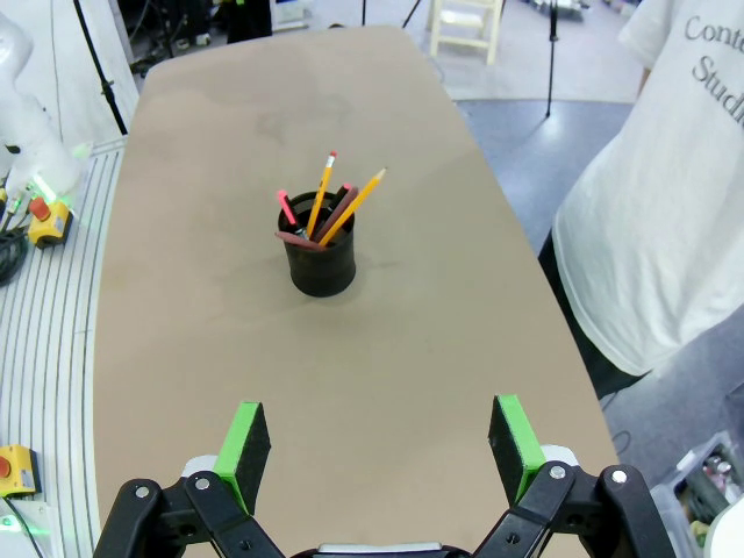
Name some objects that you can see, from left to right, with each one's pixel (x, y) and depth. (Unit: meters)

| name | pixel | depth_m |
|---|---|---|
| yellow emergency stop box | [54, 229] | 0.667 |
| black tripod | [106, 85] | 0.905 |
| yellow pencil | [319, 199] | 0.434 |
| black pen holder | [326, 272] | 0.471 |
| white step stool | [488, 22] | 2.465 |
| clear plastic bin | [664, 494] | 1.047 |

